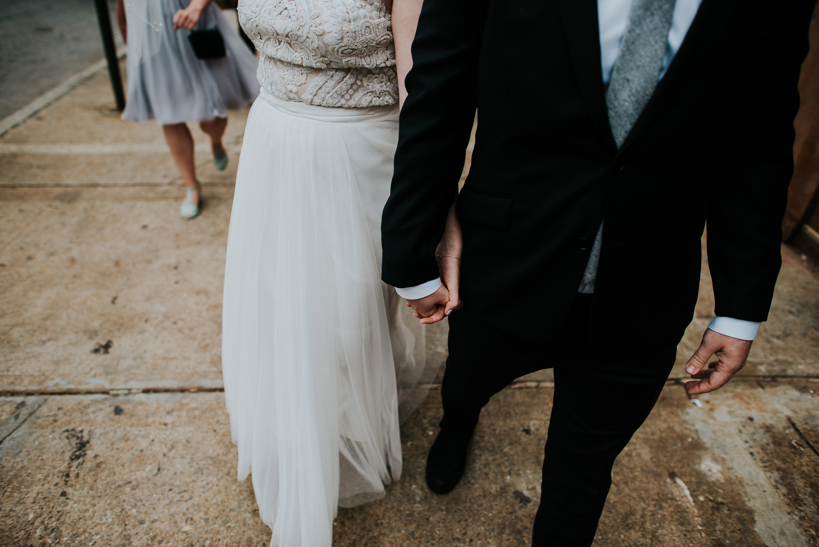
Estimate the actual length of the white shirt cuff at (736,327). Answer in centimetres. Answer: 8.6 cm
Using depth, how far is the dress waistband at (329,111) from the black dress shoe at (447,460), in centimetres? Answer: 91.0 cm
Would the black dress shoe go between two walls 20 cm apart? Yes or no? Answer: Yes
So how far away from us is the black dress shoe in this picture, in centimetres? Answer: 147.0 cm
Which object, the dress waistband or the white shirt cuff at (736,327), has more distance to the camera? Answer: The dress waistband
